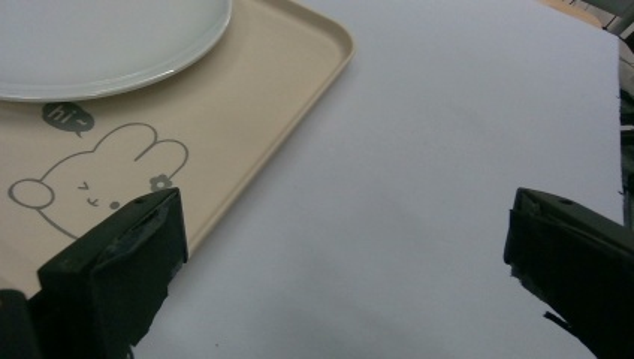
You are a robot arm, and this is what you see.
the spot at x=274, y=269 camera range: 16.0 centimetres
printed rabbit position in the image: x=90, y=186
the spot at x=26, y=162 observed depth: 16.6 centimetres
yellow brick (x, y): not in frame
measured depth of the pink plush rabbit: not in the image
